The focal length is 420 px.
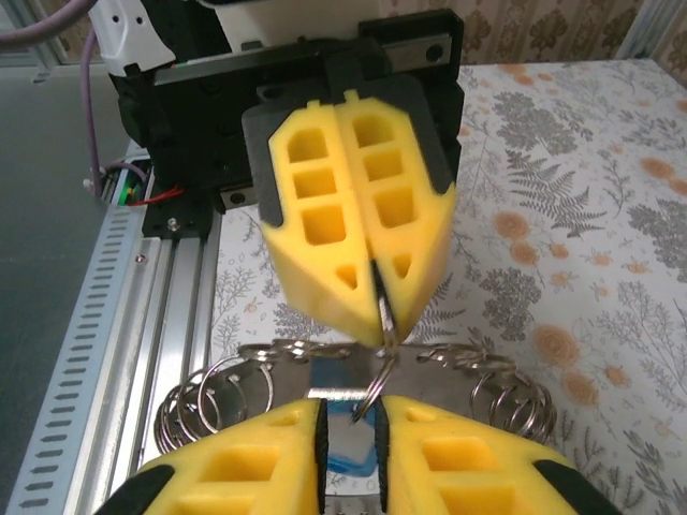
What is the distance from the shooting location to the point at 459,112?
158mm

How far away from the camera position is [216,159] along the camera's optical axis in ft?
0.479

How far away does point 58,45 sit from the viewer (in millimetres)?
658

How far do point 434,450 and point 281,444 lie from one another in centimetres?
2.6

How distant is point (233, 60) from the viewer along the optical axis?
0.420ft

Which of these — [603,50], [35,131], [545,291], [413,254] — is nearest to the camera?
[413,254]

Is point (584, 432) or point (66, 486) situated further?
point (584, 432)

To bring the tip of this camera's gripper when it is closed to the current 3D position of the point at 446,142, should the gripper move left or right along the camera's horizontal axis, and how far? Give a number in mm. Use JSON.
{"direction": "right", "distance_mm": 37}

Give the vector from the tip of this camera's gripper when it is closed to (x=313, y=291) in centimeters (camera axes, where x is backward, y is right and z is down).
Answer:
(-1.3, -0.9, -2.7)

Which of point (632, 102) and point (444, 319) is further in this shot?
point (632, 102)

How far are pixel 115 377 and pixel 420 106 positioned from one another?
353 millimetres

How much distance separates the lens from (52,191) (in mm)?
493

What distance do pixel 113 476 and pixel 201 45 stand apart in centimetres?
30.4

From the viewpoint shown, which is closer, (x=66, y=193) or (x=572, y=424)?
(x=572, y=424)

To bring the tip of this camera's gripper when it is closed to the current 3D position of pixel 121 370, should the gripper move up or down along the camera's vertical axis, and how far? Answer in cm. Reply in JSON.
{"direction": "down", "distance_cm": 6.2}

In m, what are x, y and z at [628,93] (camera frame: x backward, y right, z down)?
(-0.645, 0.439, -0.254)

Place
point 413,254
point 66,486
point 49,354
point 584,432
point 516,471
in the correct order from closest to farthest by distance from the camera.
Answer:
point 516,471 → point 413,254 → point 66,486 → point 584,432 → point 49,354

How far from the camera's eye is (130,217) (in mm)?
468

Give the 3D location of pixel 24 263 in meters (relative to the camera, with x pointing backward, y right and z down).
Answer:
(-0.426, -0.331, 0.006)

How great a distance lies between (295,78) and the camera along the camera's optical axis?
0.424ft

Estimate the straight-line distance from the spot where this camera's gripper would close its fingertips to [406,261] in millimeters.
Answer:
39

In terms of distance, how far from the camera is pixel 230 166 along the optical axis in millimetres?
150

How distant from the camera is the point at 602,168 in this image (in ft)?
1.743

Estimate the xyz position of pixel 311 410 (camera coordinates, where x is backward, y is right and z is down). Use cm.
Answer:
(-8.2, -0.7, 3.0)

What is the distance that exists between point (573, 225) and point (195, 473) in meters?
0.497

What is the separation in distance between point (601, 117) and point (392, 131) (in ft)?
2.057

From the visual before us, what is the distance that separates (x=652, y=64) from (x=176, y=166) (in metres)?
0.779
